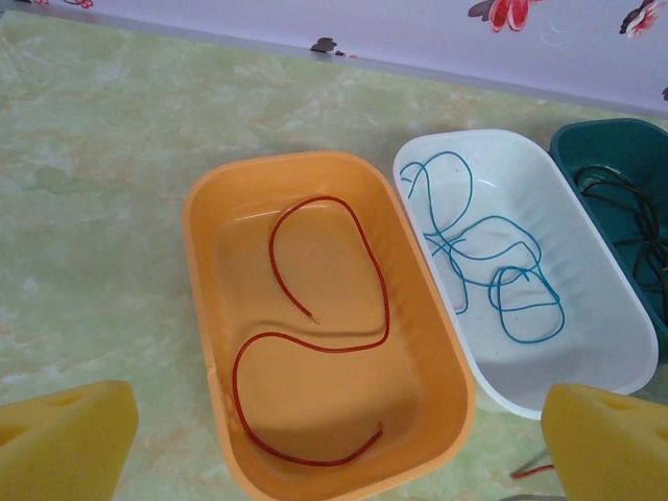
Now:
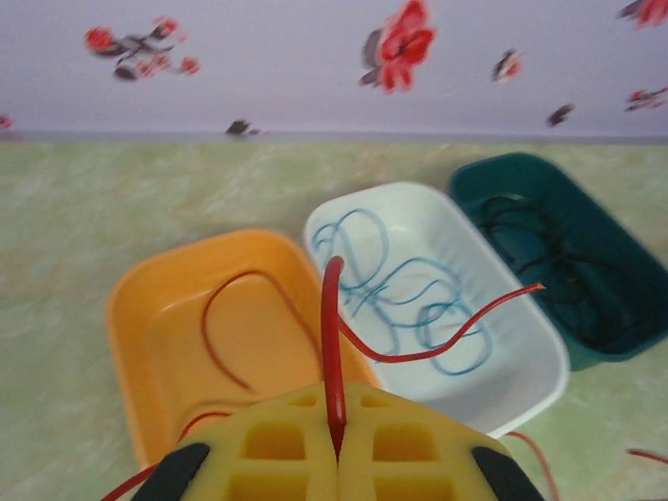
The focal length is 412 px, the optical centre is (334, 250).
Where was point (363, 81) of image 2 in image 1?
[471, 13]
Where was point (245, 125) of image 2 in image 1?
[332, 44]
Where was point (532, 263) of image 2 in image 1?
[623, 243]
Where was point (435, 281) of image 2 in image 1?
[517, 243]
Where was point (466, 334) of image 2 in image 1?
[538, 304]
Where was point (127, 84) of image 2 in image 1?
out of view
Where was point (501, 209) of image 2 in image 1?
[596, 180]
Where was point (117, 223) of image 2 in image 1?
[192, 126]
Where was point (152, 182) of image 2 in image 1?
[231, 88]
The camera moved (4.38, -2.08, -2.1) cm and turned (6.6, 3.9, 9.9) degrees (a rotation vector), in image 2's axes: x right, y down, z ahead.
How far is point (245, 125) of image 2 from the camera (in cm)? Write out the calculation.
In image 1: (332, 44)
Lens distortion: small
With the camera's turn undone = (332, 44) rotated by (-6.6, -3.9, -9.9) degrees = (275, 105)
Disparity in x = 275 - 245 = 30 px
Pixels from centre = 275 - 334 = -59 px
Depth = (focal length × move right - pixels from centre × move ahead) / disparity = (412 × 4.38 - (-59) × (-2.1)) / 30 = (1804.56 - 123.9) / 30 = 1680.66 / 30 = 56.0 cm
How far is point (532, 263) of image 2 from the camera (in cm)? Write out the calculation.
In image 1: (623, 243)
Lens distortion: small
With the camera's turn undone = (623, 243) rotated by (-6.6, -3.9, -9.9) degrees = (581, 244)
Disparity in x = 581 - 532 = 49 px
Pixels from centre = 581 - 334 = 247 px
Depth = (focal length × move right - pixels from centre × move ahead) / disparity = (412 × 4.38 - 247 × (-2.1)) / 49 = (1804.56 - (-518.7)) / 49 = 2323.26 / 49 = 47.4 cm
